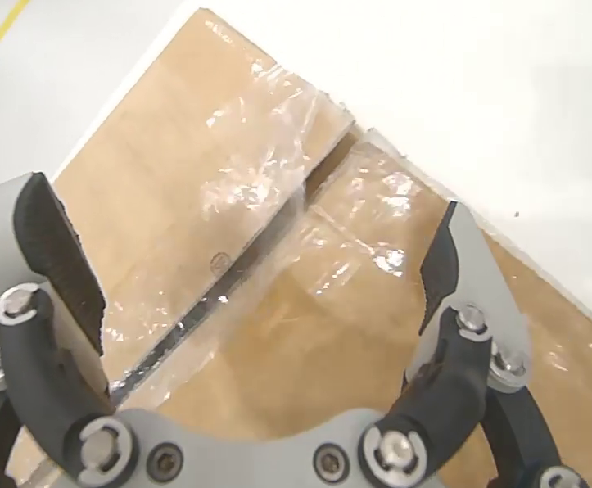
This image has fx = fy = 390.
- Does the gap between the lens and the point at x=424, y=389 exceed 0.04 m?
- Yes
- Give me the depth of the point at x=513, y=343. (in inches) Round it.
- 4 in
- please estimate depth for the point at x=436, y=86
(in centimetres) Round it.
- 31 cm
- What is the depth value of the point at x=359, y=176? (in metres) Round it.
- 0.16 m
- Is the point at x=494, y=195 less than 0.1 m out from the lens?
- No
